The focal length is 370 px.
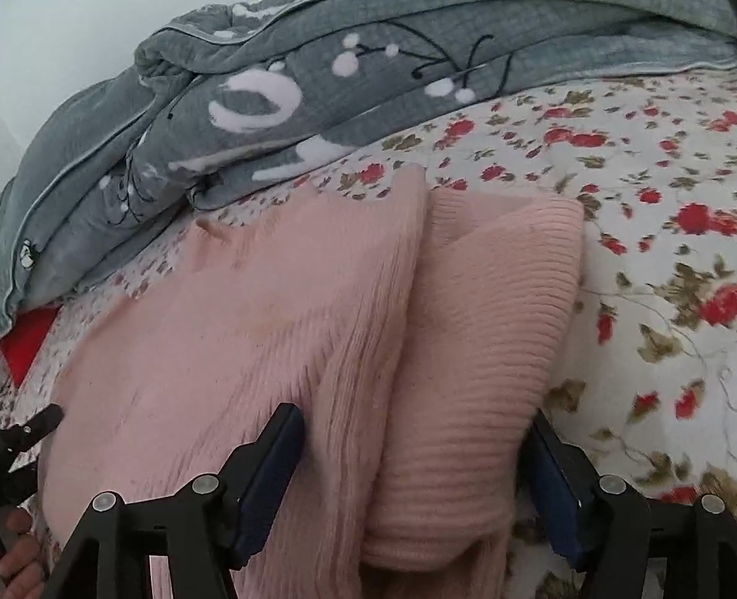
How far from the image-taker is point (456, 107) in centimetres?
26.2

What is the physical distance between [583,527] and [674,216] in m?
0.133

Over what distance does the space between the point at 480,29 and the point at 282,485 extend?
308 mm

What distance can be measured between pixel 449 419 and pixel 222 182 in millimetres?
369

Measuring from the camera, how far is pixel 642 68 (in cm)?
19.1

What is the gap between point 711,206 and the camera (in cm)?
10.8

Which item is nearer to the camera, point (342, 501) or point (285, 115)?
point (342, 501)

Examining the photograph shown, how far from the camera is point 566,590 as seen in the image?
0.200 ft

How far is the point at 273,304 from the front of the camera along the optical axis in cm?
18.7

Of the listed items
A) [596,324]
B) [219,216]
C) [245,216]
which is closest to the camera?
[596,324]

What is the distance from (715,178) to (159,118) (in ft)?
1.589

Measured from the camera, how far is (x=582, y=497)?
0.061 m

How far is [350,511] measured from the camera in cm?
7.9

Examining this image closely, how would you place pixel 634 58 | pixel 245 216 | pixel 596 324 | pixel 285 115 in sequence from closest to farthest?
pixel 596 324 < pixel 634 58 < pixel 285 115 < pixel 245 216

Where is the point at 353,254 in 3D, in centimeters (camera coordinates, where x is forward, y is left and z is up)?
(18.1, 0.7, 2.2)

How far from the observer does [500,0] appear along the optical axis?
201 millimetres

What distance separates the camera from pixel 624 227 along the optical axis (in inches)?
4.98

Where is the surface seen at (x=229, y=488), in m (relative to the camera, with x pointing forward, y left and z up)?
(0.075, 0.033, -0.043)

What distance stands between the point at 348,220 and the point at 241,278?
77mm

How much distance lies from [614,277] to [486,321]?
2.28 inches

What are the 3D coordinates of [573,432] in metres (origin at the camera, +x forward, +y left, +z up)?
(0.089, -0.057, -0.037)

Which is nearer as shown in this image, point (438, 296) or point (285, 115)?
point (438, 296)
